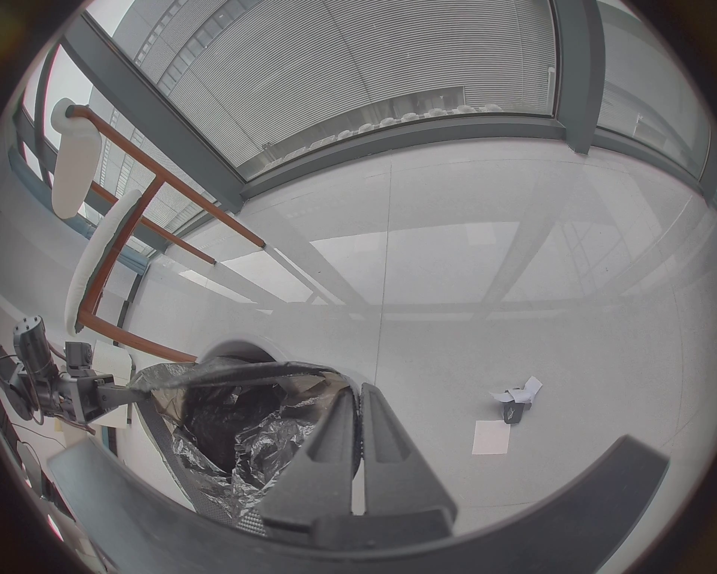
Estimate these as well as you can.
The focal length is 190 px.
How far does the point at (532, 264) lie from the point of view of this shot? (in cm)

28.2

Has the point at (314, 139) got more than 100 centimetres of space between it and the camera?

No

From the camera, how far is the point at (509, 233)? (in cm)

31.6

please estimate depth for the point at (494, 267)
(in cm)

30.9

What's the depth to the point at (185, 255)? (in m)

0.880

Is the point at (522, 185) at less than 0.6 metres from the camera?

Yes

